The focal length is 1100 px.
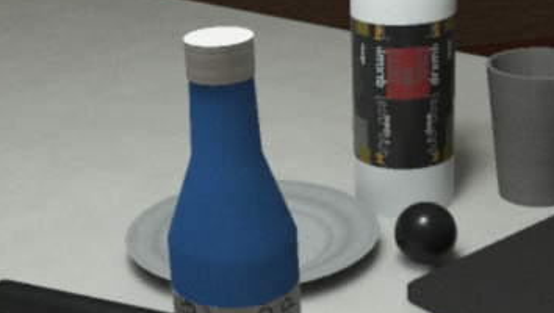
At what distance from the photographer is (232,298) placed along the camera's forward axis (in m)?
0.48

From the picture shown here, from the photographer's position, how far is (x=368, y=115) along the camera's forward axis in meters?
0.82

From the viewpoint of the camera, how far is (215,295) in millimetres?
484

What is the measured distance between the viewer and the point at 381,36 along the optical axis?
2.587 ft

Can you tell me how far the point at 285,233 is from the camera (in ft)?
1.61

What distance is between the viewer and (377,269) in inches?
29.94

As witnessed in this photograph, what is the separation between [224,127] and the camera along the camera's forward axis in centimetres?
47.0

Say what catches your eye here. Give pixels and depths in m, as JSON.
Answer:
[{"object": "bottle", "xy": [402, 30], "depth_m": 0.782}, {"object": "cup", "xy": [539, 122], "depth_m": 0.811}]

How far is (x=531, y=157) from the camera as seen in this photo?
82.5 centimetres
